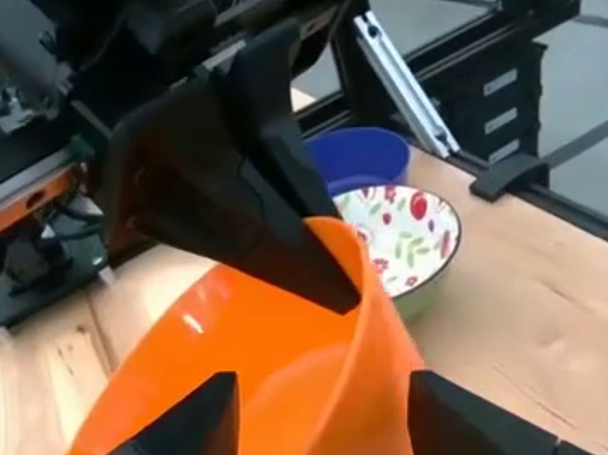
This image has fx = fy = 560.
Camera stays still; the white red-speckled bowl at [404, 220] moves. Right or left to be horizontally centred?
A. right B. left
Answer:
B
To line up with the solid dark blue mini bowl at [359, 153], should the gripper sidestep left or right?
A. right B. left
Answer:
A
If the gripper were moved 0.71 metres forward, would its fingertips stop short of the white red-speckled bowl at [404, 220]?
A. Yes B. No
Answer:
B
